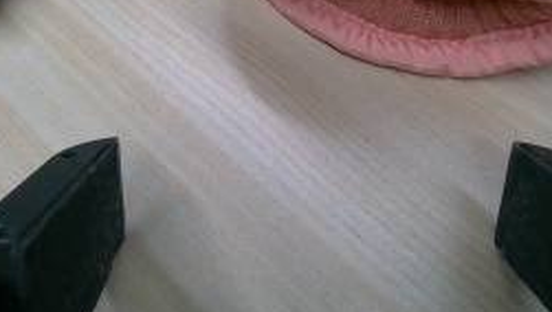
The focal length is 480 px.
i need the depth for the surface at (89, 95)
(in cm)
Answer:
11.8 cm or so.
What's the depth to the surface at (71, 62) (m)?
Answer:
0.122 m from the camera.
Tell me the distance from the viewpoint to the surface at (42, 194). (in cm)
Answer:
I'd say 6.6 cm.
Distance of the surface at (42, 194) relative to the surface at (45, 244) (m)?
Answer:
About 0.008 m apart.
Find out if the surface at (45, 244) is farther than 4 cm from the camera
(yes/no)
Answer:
yes
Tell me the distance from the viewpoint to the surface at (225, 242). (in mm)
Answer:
103 mm.
